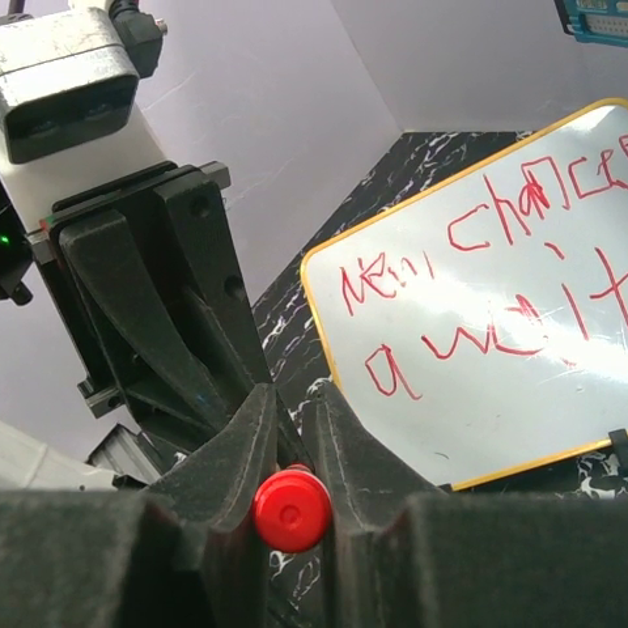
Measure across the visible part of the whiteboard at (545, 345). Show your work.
True size ≈ 27.5 cm
Endpoints: (458, 174), (597, 447)
Size in pixels = √((597 − 458)² + (447 − 174)²) = 306 px
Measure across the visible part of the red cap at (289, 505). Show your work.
True size ≈ 1.2 cm
Endpoints: (279, 473), (305, 550)
Size in pixels = √((305 − 279)² + (550 − 473)²) = 81 px
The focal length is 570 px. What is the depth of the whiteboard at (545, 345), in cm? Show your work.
Depth = focal length × true size / size in pixels = 570 × 27.5 / 306 = 51.2 cm
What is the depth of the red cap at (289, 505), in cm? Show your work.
Depth = focal length × true size / size in pixels = 570 × 1.2 / 81 = 8.4 cm
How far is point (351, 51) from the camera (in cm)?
98.5
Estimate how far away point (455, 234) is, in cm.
54.4
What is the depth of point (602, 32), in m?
0.390
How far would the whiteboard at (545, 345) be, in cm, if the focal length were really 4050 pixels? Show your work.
Depth = focal length × true size / size in pixels = 4050 × 27.5 / 306 = 364.0 cm
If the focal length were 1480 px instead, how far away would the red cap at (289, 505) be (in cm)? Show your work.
Depth = focal length × true size / size in pixels = 1480 × 1.2 / 81 = 21.9 cm
